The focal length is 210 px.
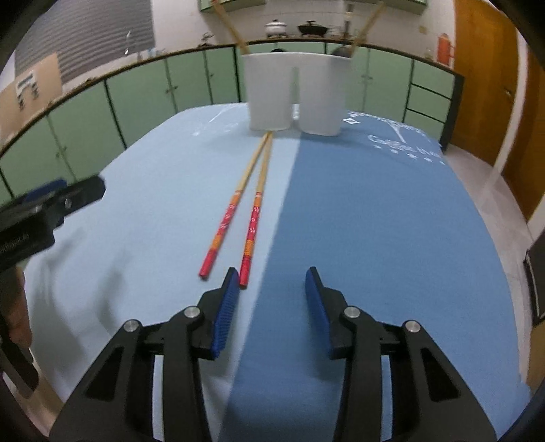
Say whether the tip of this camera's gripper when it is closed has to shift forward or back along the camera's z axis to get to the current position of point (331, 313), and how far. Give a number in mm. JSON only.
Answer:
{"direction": "back", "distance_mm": 54}

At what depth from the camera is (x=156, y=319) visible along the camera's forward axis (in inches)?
4.41

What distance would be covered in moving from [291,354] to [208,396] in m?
0.05

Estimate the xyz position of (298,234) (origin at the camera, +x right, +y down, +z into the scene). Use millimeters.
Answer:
(19, 9, 159)

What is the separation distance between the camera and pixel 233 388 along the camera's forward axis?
0.280 feet

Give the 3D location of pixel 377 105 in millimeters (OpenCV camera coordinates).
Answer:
(888, -993, 1408)

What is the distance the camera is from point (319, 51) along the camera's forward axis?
4.248 ft

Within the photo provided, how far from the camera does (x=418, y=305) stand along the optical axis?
110 millimetres

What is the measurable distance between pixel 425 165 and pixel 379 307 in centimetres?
23.1

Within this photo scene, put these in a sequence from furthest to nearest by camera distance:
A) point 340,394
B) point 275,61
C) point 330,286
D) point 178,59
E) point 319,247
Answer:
point 178,59 > point 275,61 > point 319,247 > point 330,286 > point 340,394

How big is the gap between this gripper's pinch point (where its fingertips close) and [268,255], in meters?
0.02

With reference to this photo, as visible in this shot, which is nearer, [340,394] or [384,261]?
[340,394]

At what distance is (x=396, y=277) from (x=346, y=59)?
0.26 metres

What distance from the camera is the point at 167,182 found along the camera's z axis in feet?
0.72

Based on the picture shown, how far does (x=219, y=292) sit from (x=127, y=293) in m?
0.10

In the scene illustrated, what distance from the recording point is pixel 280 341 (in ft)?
0.34

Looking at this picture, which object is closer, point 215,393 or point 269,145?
point 215,393

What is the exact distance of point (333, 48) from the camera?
121.6 centimetres

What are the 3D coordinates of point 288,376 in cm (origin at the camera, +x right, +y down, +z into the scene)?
(0.8, 8.3, 9.0)

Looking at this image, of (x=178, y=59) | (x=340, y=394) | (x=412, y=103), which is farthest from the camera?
(x=412, y=103)

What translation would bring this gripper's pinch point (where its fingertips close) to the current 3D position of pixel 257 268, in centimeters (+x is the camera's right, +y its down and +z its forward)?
(-1.2, -0.5, 1.0)

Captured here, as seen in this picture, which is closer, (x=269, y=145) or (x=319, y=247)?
(x=319, y=247)

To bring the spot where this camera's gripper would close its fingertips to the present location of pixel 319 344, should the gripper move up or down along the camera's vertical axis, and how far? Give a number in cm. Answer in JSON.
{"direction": "down", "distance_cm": 3.3}

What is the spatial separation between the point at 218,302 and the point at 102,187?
11.9cm

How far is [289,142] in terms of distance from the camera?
0.877ft

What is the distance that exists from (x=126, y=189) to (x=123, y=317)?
17.6 cm

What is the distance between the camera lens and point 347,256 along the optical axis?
0.14 m
